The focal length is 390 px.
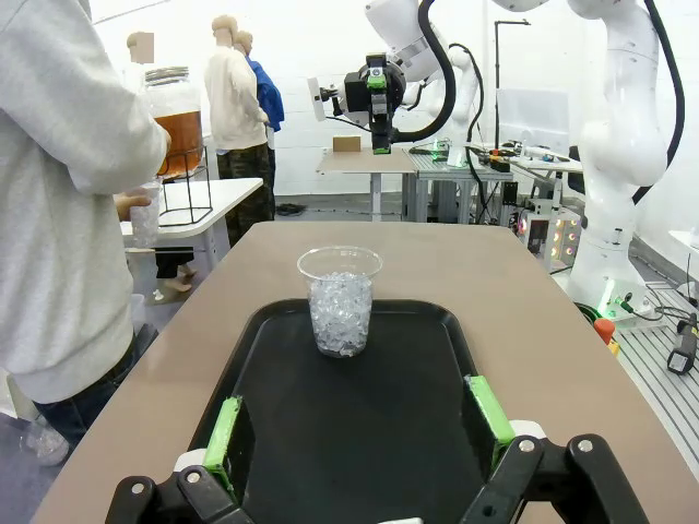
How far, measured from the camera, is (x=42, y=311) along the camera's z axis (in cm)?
35.3

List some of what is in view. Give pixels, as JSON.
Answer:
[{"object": "white side table", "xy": [220, 193]}, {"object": "small clear cup", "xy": [145, 224]}]

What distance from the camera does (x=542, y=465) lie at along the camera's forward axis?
0.095m

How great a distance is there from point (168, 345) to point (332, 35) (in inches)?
159.62

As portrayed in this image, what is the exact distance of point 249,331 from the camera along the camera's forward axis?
1.532 feet

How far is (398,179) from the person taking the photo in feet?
14.019

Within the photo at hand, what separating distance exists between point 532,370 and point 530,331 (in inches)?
3.44

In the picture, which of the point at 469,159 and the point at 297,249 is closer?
the point at 297,249

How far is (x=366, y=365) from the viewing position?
430 millimetres

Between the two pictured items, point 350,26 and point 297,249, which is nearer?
point 297,249

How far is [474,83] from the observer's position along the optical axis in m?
2.152

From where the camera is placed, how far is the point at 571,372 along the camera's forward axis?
1.345 ft

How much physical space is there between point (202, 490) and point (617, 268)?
0.829 metres

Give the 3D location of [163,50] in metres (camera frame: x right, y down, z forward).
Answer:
(-2.082, -2.481, 3.332)

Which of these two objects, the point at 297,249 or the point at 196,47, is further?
the point at 196,47

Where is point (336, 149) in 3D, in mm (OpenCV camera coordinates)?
(-171, -1070, 3014)

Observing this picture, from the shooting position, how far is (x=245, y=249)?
74.4 cm

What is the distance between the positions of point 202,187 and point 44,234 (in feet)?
3.013
